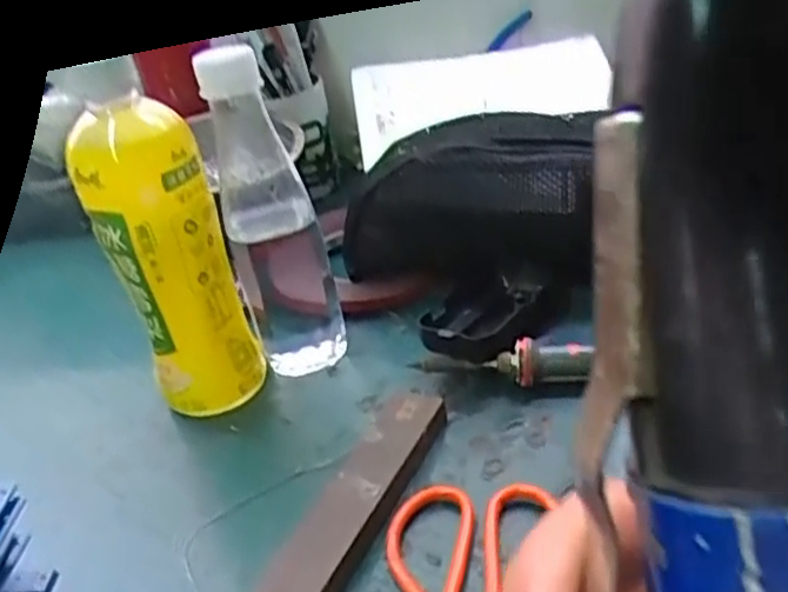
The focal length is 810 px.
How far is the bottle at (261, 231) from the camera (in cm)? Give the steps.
Endpoints: (215, 47), (312, 373)
Real span: about 19.7 cm
Span in pixels = sqrt((312 - 215)^2 + (373 - 47)^2) = 340 px
Depth = focal length * real span / span in pixels = 810 * 19.7 / 340 = 46.9 cm
